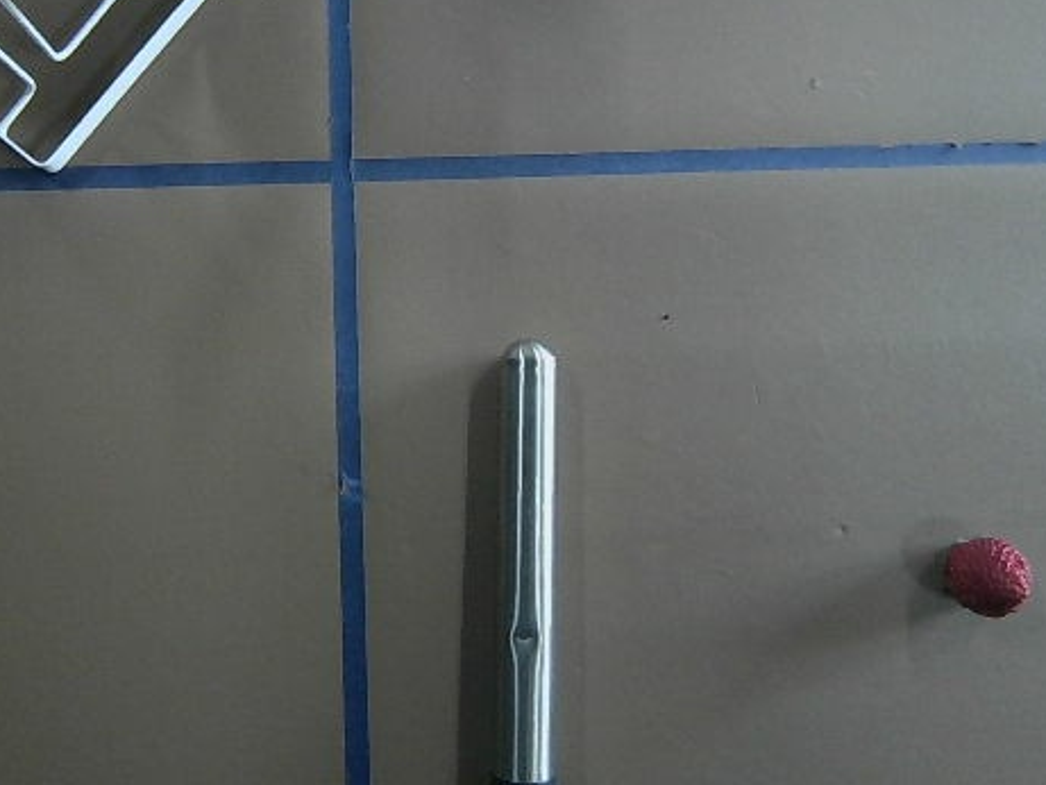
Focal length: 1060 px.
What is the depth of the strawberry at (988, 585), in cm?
41.1
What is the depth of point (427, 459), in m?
0.441
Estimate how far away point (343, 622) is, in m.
0.434
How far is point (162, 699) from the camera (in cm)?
43.1
